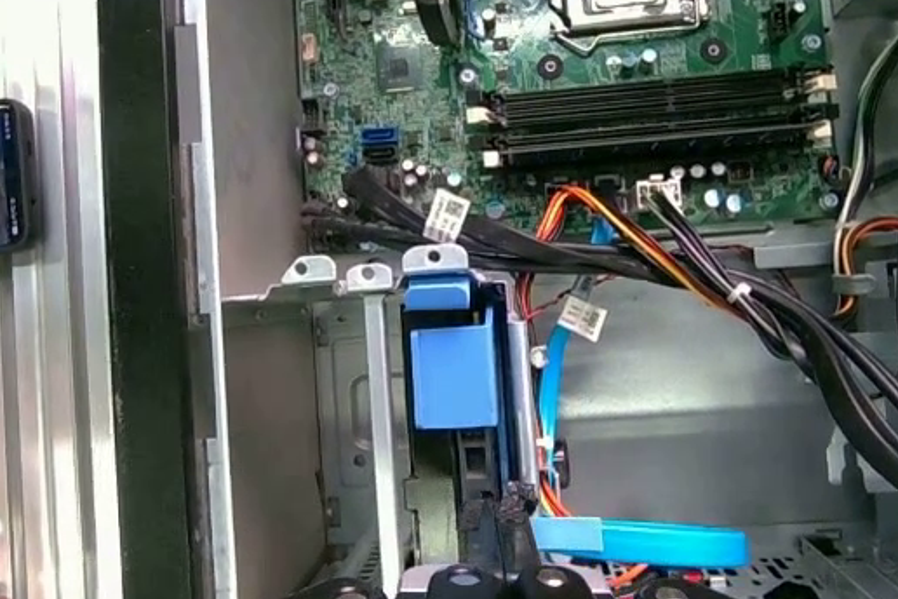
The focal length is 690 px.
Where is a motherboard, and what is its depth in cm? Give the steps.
Position in the image: (535, 13)
Endpoints: (300, 32), (825, 32)
Apparent size = 825 - 300 = 525 px
Real size ≈ 24.7 cm
Depth = focal length · real size / apparent size = 690 · 24.7 / 525 = 32.5 cm
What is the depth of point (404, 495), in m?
0.187
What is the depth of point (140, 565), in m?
0.169
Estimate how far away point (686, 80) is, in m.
0.312
